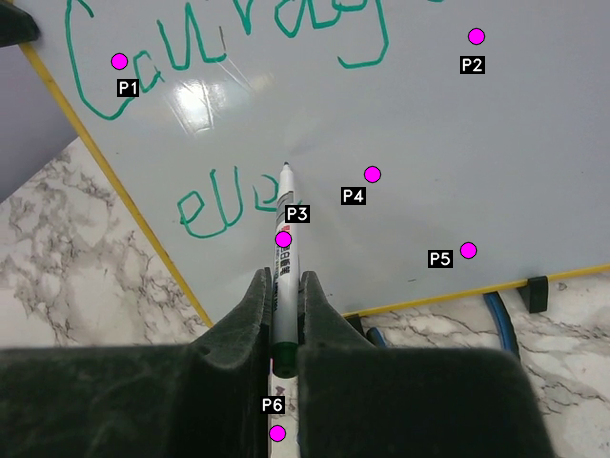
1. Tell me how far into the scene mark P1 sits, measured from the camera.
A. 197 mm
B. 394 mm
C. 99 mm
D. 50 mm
A
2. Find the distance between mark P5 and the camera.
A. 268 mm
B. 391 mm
A
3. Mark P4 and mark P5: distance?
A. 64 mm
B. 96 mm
B
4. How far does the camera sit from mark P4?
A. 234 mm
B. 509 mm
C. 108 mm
A
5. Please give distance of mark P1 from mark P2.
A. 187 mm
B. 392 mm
A
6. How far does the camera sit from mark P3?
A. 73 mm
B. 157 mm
B
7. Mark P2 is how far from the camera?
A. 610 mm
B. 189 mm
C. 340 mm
B
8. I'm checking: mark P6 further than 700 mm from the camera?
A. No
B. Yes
A
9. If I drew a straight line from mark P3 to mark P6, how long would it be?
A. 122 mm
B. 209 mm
B
